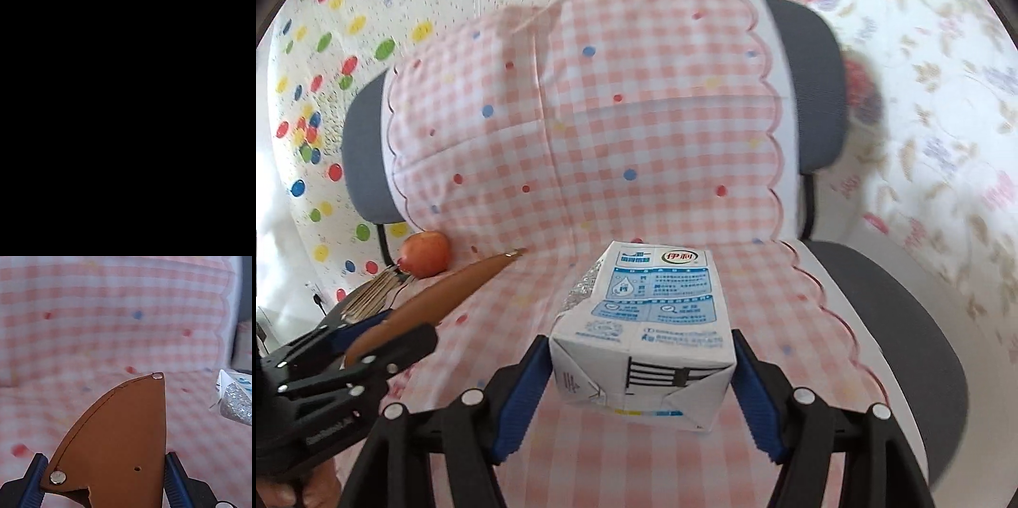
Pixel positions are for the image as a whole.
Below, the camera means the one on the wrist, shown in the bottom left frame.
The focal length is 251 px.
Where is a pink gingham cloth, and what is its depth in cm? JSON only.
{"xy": [61, 290], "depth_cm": 28.5}
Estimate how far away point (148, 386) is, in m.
0.17
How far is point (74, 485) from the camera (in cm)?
10.0
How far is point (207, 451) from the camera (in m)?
0.25
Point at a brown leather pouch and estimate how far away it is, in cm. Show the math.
Pixel: (122, 465)
Edge pixels: (45, 470), (163, 479)
Apparent span = sqrt((163 - 45)**2 + (479 - 470)**2) = 118 px
Physical span ~ 5.3 cm
Depth = focal length * physical span / apparent span = 251 * 5.3 / 118 = 11.3 cm
